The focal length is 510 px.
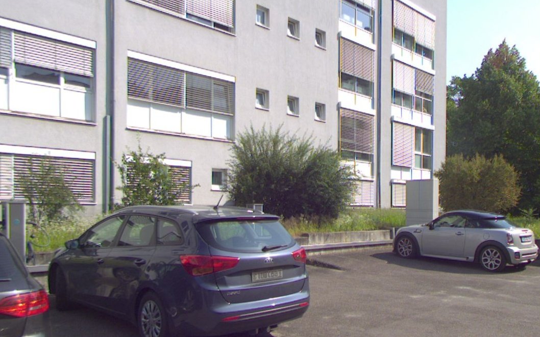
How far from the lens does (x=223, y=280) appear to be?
16.2 feet

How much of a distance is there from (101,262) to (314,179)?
8243mm

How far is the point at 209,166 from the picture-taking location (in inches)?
698

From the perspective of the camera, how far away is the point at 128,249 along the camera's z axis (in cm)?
586

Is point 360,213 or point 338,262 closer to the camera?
point 338,262

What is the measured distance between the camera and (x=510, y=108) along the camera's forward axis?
3397cm

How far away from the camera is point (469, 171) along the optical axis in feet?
74.8

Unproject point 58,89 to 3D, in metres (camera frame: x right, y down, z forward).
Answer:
(-5.78, -2.06, 14.57)

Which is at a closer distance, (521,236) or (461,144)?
(521,236)

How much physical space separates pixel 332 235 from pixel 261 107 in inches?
292

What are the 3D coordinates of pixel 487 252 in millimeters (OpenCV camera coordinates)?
(5159, 1905, 11575)

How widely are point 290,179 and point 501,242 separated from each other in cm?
563

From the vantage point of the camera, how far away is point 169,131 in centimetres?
1668

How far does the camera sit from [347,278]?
10.0 metres

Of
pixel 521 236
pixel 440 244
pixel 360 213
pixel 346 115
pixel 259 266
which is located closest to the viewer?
pixel 259 266

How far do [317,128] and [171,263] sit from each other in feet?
56.0

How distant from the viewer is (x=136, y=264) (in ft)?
18.3

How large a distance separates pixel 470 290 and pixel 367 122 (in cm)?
1654

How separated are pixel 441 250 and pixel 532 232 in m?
2.17

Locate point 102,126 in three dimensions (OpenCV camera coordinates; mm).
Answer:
(-4818, -1133, 15167)

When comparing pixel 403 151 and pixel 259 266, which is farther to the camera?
pixel 403 151

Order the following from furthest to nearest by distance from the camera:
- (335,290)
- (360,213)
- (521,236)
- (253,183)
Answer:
(360,213)
(253,183)
(521,236)
(335,290)

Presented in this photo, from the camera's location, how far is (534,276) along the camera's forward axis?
407 inches
